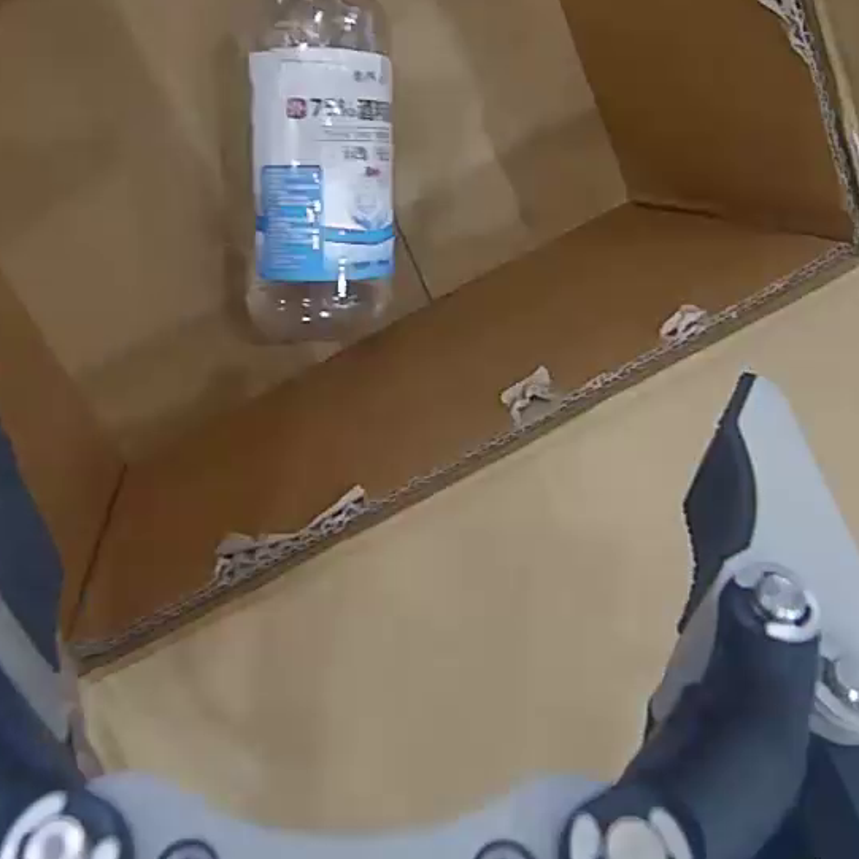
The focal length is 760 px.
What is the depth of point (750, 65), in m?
0.251
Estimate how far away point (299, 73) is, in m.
0.291
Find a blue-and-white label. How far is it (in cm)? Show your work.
Pixel: (323, 107)
Edges: (319, 48), (327, 281)
Apparent span = √((327 - 319)² + (281 - 48)²) = 233 px
Physical span ≈ 9.0 cm
Depth = focal length · physical span / apparent span = 760 · 9.0 / 233 = 29.4 cm
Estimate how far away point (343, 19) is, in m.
0.295
